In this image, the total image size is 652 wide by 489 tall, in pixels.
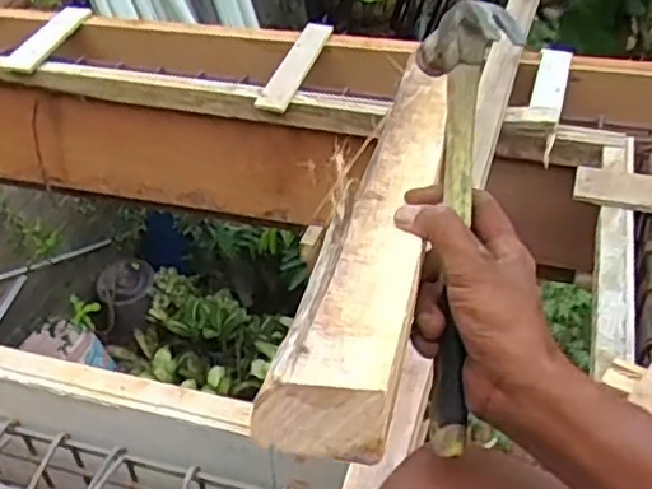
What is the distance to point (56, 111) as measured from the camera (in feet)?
5.547

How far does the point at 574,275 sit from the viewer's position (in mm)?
1647

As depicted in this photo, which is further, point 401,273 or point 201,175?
point 201,175

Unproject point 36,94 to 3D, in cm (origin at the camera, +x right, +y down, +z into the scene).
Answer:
(-64.3, -33.2, 167.2)

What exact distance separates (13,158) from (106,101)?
375 millimetres

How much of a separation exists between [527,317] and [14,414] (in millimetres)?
856

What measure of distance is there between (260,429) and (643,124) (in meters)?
1.428

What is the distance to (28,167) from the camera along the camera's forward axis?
1838 mm

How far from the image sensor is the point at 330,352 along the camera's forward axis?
12.93 inches

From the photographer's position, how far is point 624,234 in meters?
1.244

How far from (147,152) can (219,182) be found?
179 millimetres

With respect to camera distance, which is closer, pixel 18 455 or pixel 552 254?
pixel 18 455

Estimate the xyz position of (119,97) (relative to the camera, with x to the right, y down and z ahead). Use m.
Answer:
(-0.440, -0.313, 1.604)

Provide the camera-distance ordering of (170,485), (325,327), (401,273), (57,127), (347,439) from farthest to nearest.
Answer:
(57,127), (170,485), (401,273), (325,327), (347,439)

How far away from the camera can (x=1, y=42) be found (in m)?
1.821

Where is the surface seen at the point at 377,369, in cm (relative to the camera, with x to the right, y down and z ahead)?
(2.1, 5.2, 31.3)

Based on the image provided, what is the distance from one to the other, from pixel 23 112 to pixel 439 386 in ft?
4.985

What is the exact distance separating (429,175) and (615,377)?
540mm

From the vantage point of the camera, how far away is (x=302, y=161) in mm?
1626

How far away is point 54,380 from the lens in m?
1.010

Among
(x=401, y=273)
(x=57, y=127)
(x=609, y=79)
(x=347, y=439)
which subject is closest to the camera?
(x=347, y=439)

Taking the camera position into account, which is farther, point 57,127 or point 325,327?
point 57,127

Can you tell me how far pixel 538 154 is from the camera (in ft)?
4.911
